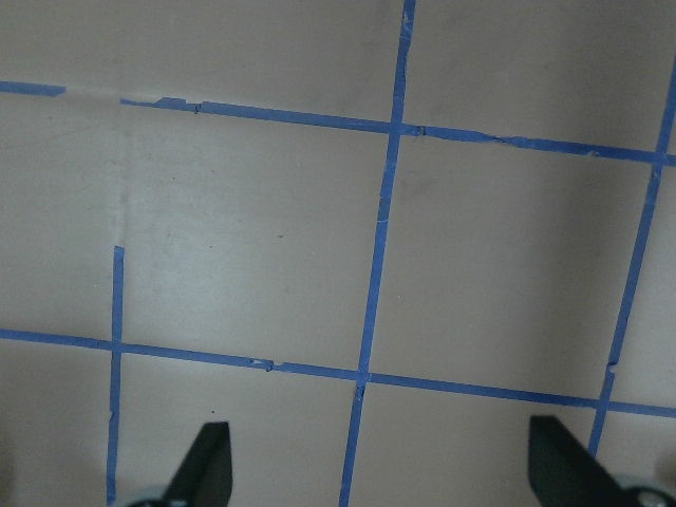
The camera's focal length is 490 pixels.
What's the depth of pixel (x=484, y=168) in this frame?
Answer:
~446 mm
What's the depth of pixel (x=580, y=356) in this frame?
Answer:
~475 mm
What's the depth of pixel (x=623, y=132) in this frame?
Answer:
~435 mm
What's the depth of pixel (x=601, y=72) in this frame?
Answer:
~427 mm
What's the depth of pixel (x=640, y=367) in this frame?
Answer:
~475 mm
